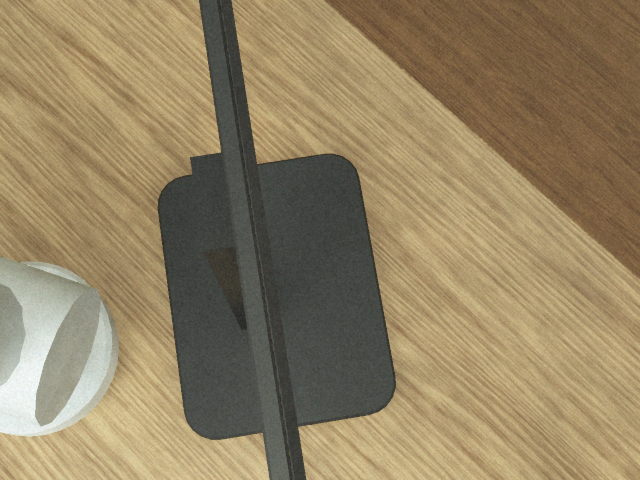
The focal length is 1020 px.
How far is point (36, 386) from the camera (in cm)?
67.7
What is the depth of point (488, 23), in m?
1.637
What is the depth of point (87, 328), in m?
0.747
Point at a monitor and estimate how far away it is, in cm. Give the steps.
Position in the image: (306, 273)
Endpoints: (163, 251), (367, 225)
Size in pixels = sqrt((367 - 163)**2 + (251 - 225)**2) = 206 px
Real size ~ 16.9 cm
Distance from the camera = focal length * real size / size in pixels = 1020 * 16.9 / 206 = 83.7 cm
